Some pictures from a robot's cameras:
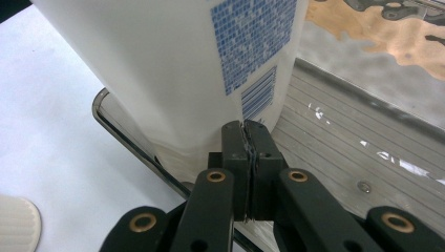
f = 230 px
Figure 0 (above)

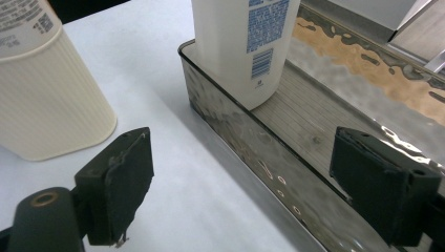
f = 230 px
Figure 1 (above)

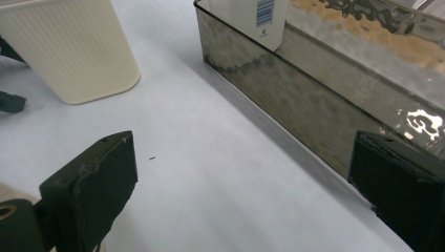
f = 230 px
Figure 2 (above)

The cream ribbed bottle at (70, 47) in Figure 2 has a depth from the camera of 214 millimeters.
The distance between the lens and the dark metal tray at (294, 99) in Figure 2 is 194 millimeters.
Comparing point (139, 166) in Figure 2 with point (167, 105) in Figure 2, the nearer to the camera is point (139, 166) in Figure 2.
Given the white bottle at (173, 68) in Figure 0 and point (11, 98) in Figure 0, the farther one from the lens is point (11, 98) in Figure 0.
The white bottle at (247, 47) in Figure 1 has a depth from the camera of 184 millimeters.
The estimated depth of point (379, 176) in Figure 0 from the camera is 152 millimeters.
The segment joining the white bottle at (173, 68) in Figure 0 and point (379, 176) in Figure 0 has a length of 157 millimeters.
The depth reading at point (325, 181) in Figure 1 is 133 millimeters.
